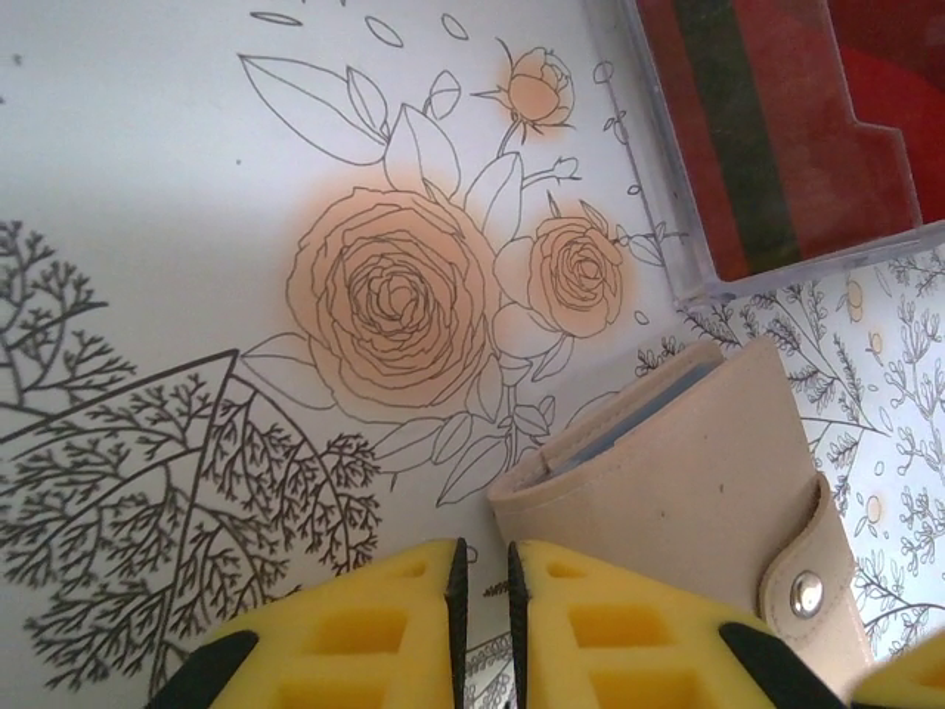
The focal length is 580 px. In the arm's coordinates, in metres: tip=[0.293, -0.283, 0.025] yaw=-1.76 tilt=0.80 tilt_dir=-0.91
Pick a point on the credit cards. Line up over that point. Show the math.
Credit cards: pixel (783, 118)
Where the gripper would land: (457, 555)
Offset right in the picture ≈ 0.062 m
Offset up in the picture ≈ 0.086 m
Picture right, in the arm's axes = (cos(yaw), sin(yaw)) = (cos(-1.76), sin(-1.76)) = (-0.188, -0.982)
Picture up, in the arm's axes = (-sin(yaw), cos(yaw)) = (0.982, -0.188)
Move = offset right · picture right + offset up · picture up = 0.062 · (-0.188, -0.982) + 0.086 · (0.982, -0.188) = (0.073, -0.077) m
New position = tip + move = (0.293, -0.283) + (0.073, -0.077) = (0.366, -0.360) m
Length of the move = √(0.073² + (-0.077)²) = 0.106 m
Lined up to begin with (within 0.02 m)? 0.106 ≥ 0.02, so no
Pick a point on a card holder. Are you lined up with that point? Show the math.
Card holder: pixel (694, 495)
Where the gripper would land: (457, 555)
Offset right in the picture ≈ 0.041 m
Offset up in the picture ≈ 0.009 m
Picture right, in the arm's axes = (cos(yaw), sin(yaw)) = (cos(-1.76), sin(-1.76)) = (-0.188, -0.982)
Picture up, in the arm's axes = (-sin(yaw), cos(yaw)) = (0.982, -0.188)
Move = offset right · picture right + offset up · picture up = 0.041 · (-0.188, -0.982) + 0.009 · (0.982, -0.188) = (0.001, -0.042) m
New position = tip + move = (0.293, -0.283) + (0.001, -0.042) = (0.294, -0.325) m
Length of the move = √(0.001² + (-0.042)²) = 0.042 m
Lined up (within 0.02 m)? 0.042 ≥ 0.02, so no
